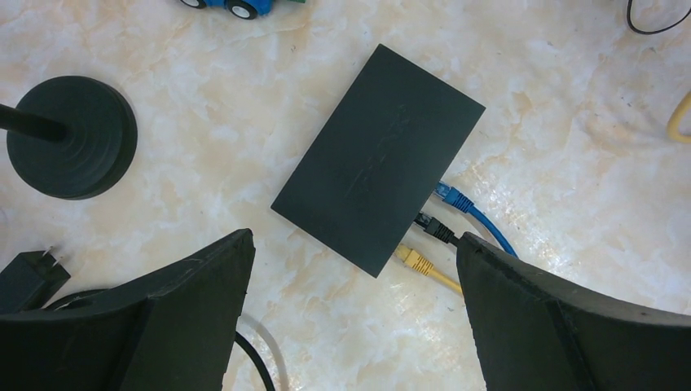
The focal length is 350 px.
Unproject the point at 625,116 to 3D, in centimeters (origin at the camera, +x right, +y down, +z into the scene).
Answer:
(23.0, -6.6, 29.2)

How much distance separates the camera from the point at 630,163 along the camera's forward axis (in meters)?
0.288

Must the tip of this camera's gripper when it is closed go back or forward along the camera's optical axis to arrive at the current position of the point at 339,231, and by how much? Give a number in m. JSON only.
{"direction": "forward", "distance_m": 0.122}

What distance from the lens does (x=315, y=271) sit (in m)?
0.296

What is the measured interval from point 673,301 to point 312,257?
29.2 centimetres

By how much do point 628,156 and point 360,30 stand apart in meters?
0.250

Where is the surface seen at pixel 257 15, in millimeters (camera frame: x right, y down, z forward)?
(-83, -160, 312)

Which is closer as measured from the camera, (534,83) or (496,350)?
(496,350)

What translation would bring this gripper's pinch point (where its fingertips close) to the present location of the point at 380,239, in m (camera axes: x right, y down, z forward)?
(0.023, 0.014, 0.120)

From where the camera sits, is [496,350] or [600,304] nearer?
[600,304]

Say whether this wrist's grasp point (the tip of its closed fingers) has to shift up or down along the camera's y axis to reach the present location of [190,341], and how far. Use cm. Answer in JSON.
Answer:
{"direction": "down", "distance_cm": 2.0}

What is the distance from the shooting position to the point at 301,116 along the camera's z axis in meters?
0.306

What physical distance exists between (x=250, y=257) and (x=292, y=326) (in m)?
0.166

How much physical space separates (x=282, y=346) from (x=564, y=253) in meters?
0.245

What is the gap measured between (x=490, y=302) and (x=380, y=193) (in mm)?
166

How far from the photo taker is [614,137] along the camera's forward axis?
0.954 ft

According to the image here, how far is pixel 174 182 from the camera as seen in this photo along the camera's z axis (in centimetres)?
30.8

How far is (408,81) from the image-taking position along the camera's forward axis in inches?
10.94

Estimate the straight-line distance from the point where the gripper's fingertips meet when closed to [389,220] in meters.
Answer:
0.124

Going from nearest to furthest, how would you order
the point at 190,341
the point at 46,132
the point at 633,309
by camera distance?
the point at 633,309
the point at 190,341
the point at 46,132

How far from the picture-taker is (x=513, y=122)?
29.6cm

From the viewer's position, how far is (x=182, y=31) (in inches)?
12.54

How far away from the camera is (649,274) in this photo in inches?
11.05

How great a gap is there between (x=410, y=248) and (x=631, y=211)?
0.184m

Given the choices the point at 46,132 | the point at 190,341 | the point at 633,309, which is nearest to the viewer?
the point at 633,309

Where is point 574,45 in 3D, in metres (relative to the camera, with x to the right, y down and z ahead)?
(0.191, -0.129, 0.299)

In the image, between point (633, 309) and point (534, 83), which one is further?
point (534, 83)
